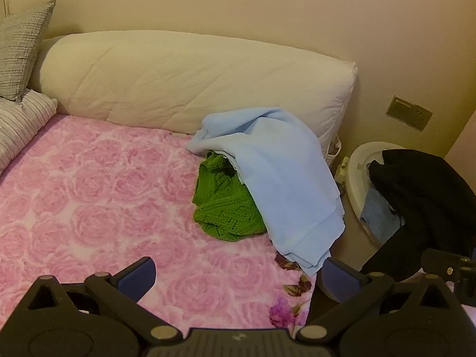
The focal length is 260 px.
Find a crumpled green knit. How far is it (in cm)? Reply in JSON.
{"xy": [225, 205], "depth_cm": 50.3}
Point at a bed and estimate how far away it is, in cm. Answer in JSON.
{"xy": [73, 191], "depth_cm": 55.1}
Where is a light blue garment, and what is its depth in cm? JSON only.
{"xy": [278, 184], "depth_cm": 50.1}
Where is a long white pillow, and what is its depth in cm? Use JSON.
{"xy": [183, 82], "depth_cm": 61.0}
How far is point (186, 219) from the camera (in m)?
0.54
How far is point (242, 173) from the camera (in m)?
0.49
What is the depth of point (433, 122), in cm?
68.6
